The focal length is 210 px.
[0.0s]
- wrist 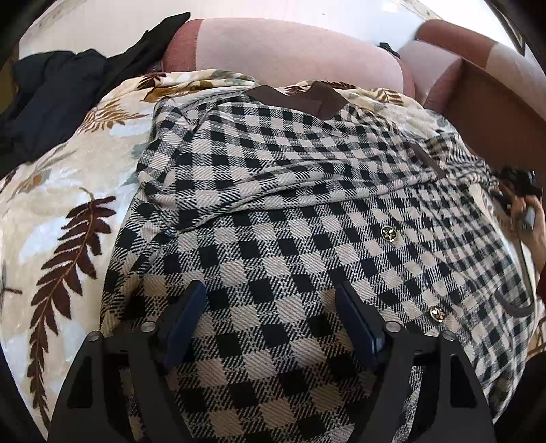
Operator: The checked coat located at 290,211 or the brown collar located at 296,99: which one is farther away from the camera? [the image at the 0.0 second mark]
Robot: the brown collar
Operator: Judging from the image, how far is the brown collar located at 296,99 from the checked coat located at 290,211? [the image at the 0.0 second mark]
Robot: 0.230 metres
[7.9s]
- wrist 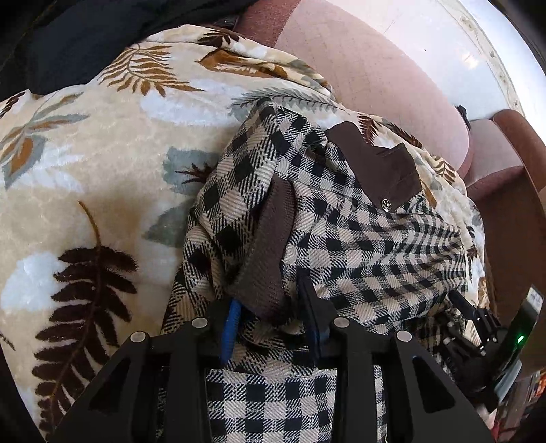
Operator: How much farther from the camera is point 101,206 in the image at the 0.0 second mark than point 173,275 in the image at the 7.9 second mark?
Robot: 0.022 metres
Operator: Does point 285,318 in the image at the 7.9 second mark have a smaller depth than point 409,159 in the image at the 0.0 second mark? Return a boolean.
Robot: true
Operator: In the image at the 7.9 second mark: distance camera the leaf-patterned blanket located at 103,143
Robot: 0.123 metres
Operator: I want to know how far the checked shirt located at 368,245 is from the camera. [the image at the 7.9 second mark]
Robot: 0.164 metres
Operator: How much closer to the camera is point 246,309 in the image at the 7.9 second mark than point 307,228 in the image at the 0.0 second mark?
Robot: 0.044 metres
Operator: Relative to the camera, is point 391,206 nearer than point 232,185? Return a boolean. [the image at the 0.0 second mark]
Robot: false
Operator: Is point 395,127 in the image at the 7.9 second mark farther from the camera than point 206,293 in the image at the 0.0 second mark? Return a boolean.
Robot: true
